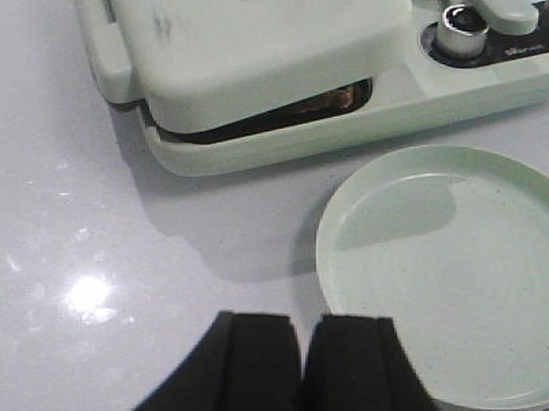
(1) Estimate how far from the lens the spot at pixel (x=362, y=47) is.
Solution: Somewhere near 38.5cm.
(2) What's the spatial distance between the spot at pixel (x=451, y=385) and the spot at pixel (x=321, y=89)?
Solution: About 18.5cm, straight-line.
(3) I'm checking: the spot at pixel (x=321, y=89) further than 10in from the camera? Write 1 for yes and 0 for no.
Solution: 1
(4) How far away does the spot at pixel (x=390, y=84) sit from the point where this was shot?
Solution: Depth: 43.7cm.
